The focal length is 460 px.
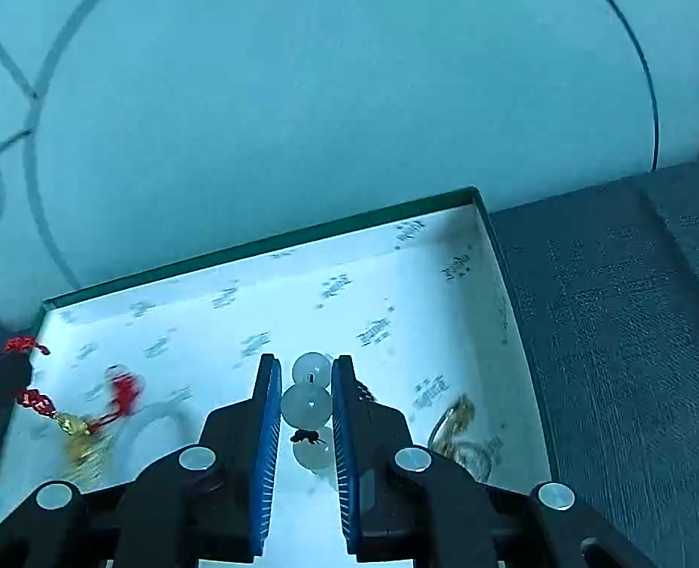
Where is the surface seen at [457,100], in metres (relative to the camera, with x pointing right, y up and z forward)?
(0.067, 0.109, 0.258)

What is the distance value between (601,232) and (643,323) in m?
0.065

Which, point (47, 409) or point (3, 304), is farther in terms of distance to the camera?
point (3, 304)

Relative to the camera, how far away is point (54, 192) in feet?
0.935

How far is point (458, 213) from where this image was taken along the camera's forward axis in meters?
0.255

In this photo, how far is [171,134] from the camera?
10.27 inches

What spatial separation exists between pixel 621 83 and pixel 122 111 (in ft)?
1.060

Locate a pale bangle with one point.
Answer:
[157,432]

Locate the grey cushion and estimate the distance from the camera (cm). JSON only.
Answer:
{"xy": [683, 373], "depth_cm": 18.2}

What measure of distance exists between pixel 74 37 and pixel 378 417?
0.255 m

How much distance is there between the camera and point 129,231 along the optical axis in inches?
12.61

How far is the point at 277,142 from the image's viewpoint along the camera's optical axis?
272 millimetres

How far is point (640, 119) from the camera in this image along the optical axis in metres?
0.270

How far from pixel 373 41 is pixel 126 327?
25.7cm

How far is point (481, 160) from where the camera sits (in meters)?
0.292

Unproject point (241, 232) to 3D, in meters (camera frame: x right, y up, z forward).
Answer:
(-0.078, 0.037, 0.327)

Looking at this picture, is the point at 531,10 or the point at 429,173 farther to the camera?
the point at 429,173

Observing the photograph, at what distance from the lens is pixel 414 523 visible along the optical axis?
0.228ft

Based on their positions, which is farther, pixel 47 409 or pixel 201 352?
pixel 201 352
